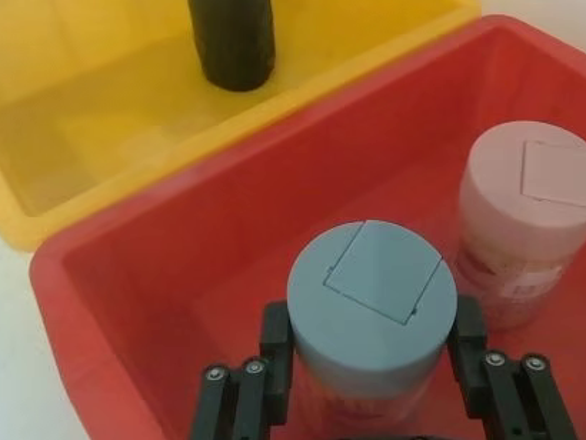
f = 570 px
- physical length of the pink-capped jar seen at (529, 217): 6.2 cm.
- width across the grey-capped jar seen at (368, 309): 4.4 cm.
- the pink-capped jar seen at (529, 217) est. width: 4.3 cm.
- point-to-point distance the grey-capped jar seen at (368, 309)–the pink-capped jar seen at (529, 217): 5.6 cm.
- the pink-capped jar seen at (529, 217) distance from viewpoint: 16.5 cm.
